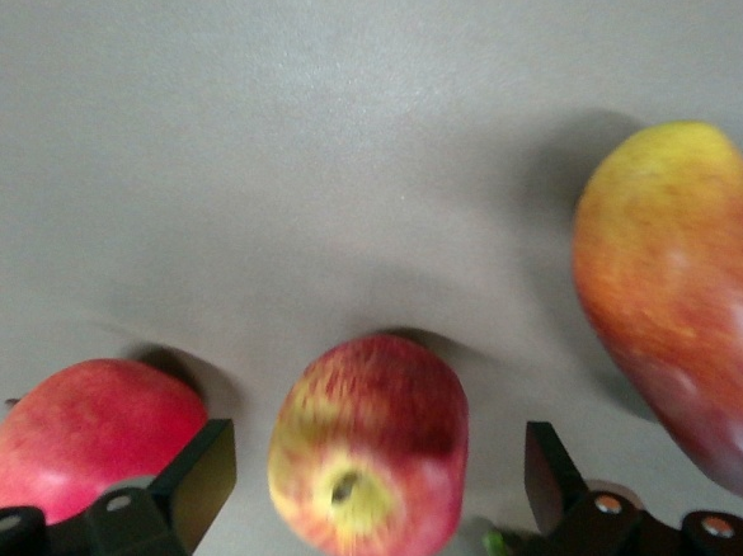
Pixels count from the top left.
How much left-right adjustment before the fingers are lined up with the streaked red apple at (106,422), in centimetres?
Probably 10.4 cm left.

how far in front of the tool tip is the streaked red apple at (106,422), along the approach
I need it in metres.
Approx. 0.018 m.

